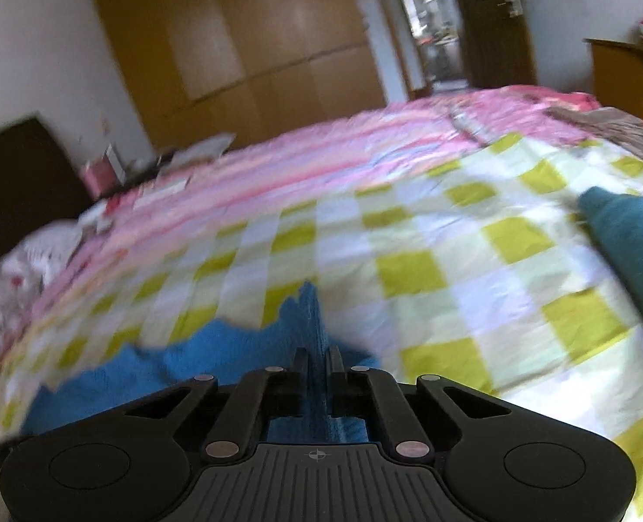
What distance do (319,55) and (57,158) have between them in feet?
5.419

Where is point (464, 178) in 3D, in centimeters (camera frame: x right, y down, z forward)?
(19.5, -11.4, 40.5)

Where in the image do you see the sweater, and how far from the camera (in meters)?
[213, 358], 0.249 meters

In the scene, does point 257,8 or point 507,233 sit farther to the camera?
point 257,8

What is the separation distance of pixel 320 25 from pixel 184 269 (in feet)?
6.558

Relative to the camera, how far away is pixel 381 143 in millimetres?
670

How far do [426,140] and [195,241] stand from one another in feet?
1.576

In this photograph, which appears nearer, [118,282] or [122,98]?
[118,282]

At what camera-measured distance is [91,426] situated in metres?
0.051

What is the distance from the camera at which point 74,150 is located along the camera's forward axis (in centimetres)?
131.3

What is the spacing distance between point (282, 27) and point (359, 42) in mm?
509

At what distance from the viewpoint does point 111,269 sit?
60.4cm

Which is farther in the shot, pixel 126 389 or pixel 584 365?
pixel 126 389

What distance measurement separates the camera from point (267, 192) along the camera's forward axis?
61.2 cm

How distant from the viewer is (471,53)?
8.394 ft

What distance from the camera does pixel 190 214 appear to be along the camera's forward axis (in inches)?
27.47

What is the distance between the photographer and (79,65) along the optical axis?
1329 millimetres

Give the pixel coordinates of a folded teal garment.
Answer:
(631, 236)

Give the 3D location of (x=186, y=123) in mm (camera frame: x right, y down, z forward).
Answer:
(-953, -984, 2022)
